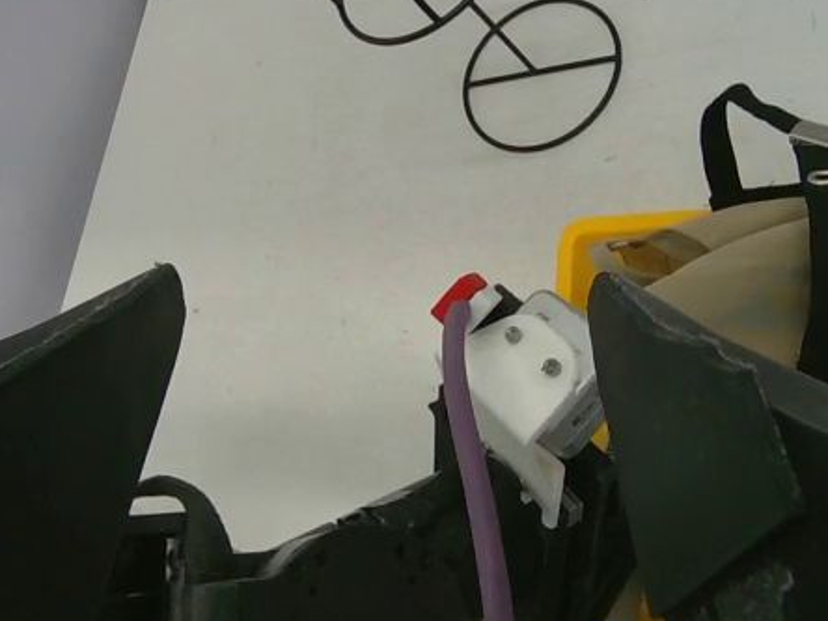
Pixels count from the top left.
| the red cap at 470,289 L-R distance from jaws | 1.0 in right |
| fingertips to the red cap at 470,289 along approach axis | 2.4 in |
